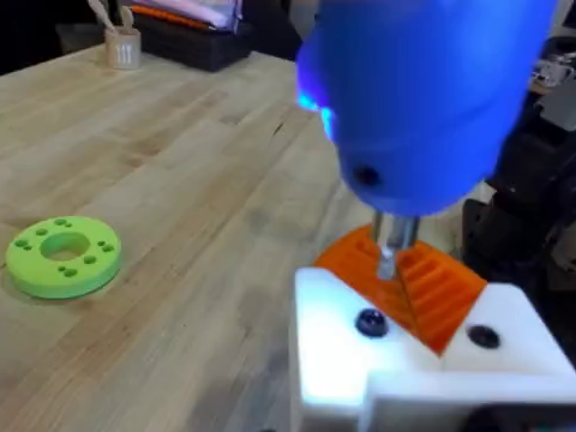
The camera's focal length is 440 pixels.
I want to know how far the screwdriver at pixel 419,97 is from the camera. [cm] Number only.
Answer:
7.8
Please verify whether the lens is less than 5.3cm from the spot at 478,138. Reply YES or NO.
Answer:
NO.
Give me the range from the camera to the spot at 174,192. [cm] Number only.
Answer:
50.2
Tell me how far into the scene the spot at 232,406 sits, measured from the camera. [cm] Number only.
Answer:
30.6
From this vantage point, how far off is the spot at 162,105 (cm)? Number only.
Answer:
68.7
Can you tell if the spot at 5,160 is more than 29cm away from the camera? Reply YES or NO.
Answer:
YES.
